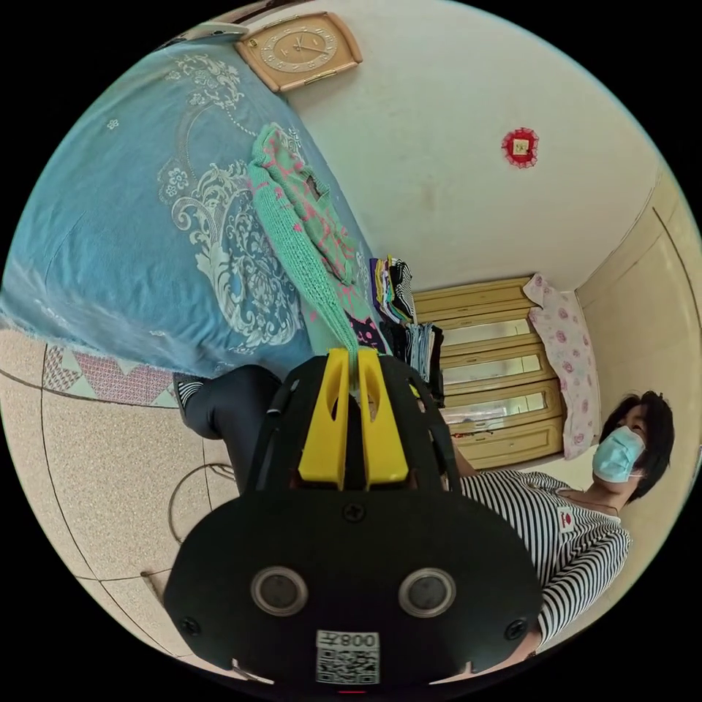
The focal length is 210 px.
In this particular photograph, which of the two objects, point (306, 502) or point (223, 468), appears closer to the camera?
point (306, 502)

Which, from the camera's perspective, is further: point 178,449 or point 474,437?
point 474,437

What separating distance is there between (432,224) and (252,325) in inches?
64.49

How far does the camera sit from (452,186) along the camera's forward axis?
3.253 ft

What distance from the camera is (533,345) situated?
5.750 feet

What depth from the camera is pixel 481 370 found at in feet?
6.431

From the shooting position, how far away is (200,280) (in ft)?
0.822

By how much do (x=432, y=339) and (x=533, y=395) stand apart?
151.6cm

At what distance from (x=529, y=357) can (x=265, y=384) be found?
8.277 feet

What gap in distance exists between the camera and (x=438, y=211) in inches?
48.49

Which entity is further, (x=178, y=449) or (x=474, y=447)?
(x=474, y=447)

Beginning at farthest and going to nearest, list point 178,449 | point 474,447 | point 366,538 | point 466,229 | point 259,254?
1. point 474,447
2. point 466,229
3. point 178,449
4. point 259,254
5. point 366,538

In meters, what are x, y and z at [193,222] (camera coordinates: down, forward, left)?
(-0.219, 0.228, 0.260)

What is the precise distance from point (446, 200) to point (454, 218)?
0.660ft

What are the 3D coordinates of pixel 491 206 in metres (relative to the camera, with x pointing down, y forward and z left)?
(-1.145, 1.088, -1.053)

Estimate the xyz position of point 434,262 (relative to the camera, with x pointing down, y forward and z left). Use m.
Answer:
(-0.958, 1.860, -0.826)

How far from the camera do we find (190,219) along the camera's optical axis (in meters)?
0.222

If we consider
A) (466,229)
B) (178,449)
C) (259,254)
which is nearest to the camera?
(259,254)

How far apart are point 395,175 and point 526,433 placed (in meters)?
2.578

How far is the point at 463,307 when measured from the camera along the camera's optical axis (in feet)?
6.922

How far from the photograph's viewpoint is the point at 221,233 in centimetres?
28.7

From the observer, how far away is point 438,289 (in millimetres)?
2292

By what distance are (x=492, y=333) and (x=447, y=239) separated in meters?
1.142
